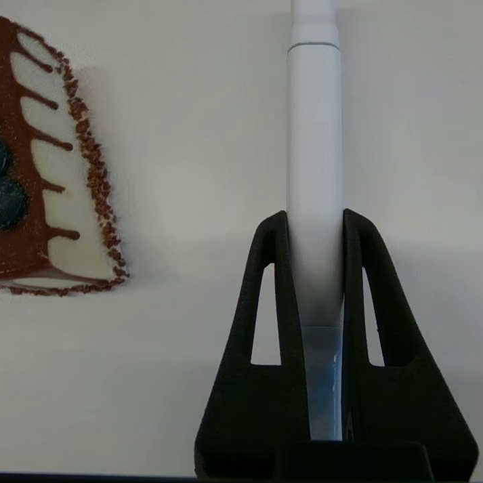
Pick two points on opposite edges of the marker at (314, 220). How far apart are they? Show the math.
Actual size ≈ 1.7 cm
Edge pixels: (288, 220), (342, 220)
Apparent size = 342 - 288 = 54 px
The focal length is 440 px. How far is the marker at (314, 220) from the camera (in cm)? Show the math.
Depth = focal length * actual size / apparent size = 440 * 1.7 / 54 = 13.9 cm
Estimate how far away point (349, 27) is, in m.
0.185
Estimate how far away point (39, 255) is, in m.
0.142
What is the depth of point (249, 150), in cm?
18.5
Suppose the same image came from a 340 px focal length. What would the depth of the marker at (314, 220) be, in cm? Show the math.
Depth = focal length * actual size / apparent size = 340 * 1.7 / 54 = 10.7 cm
